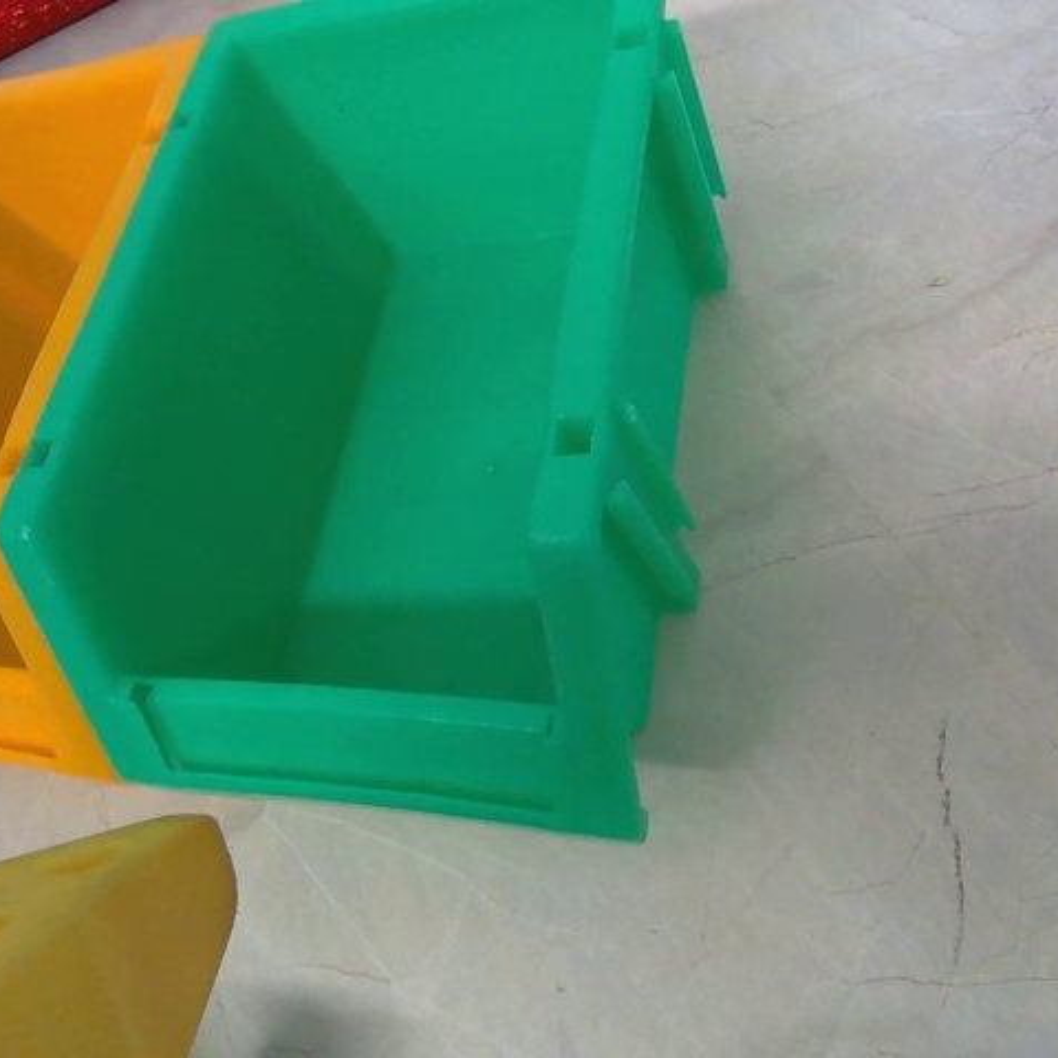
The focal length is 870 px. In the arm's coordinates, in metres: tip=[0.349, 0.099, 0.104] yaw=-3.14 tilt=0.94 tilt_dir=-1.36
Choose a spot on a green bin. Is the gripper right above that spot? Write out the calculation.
Green bin: pixel (613, 397)
Where the gripper would land: (784, 900)
Gap right in the image ≈ -0.011 m
Gap up in the image ≈ 0.071 m
Image right, in the arm's axes = (cos(yaw), sin(yaw)) = (cos(-3.14), sin(-3.14)) = (-1.000, -0.002)
Image up, in the arm's axes = (-sin(yaw), cos(yaw)) = (0.002, -1.000)
Move = gap right × image right + gap up × image up = -0.011 × (-1.000, -0.002) + 0.071 × (0.002, -1.000) = (0.011, -0.071) m
Goal = tip + move = (0.349, 0.099) + (0.011, -0.071) = (0.360, 0.028) m
Distance to move = √(0.011² + (-0.071)²) = 0.072 m
Lined up (within 0.02 m)? 0.072 ≥ 0.02, so no
